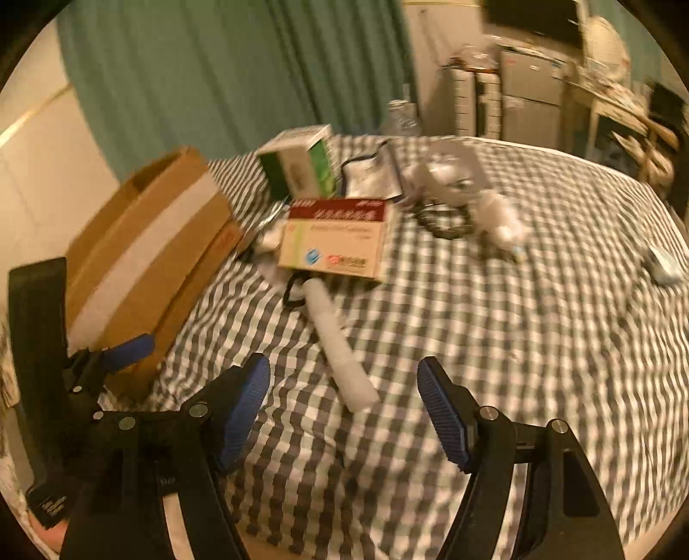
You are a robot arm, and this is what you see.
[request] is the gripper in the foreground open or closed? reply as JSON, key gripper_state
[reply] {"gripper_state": "open"}
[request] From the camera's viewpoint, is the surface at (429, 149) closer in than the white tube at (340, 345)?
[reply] no
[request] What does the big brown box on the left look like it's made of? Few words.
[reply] Cardboard, with a strip of tape
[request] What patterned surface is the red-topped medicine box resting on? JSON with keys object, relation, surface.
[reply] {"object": "red-topped medicine box", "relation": "on", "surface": "black and white checkered cloth"}
